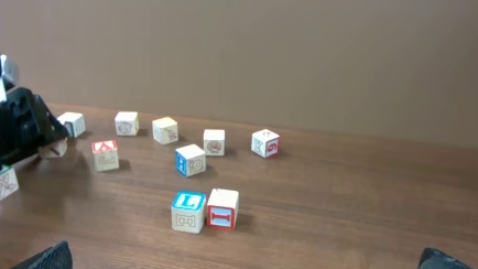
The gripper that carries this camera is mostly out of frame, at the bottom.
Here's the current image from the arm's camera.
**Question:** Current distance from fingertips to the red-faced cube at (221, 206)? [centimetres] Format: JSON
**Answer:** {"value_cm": 28.6}

